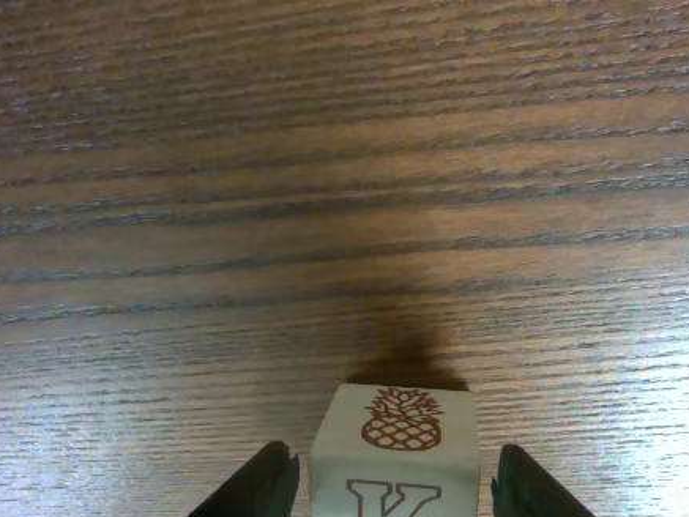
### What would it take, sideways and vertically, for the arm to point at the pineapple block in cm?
0.1cm to the right; 0.6cm up

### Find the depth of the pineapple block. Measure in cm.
9.1cm

